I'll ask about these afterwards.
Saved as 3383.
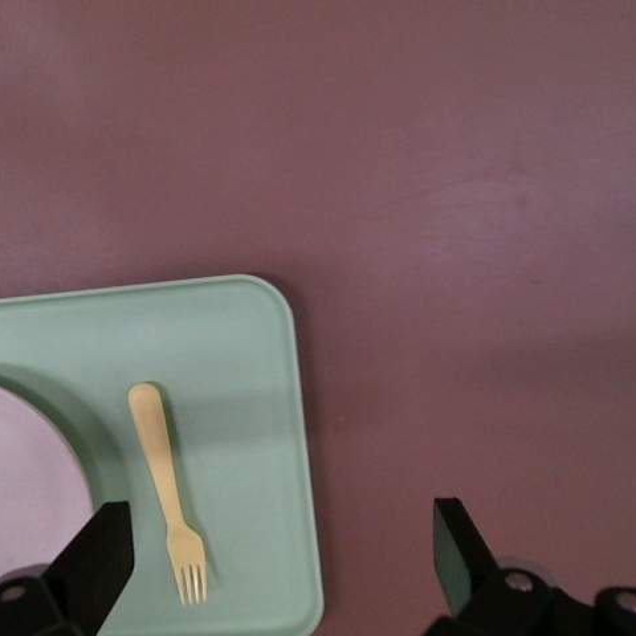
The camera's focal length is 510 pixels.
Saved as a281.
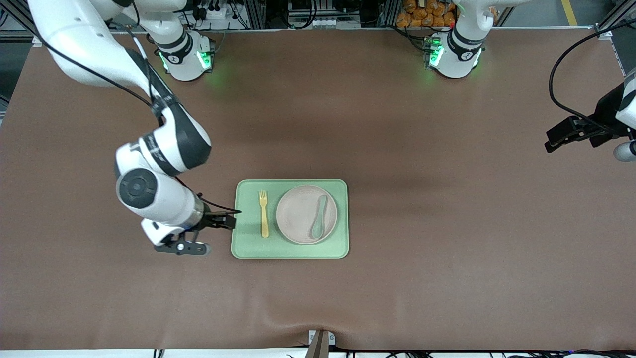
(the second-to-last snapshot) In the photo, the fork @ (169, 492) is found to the left of the gripper.
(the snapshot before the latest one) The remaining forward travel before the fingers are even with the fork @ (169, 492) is 18 cm.
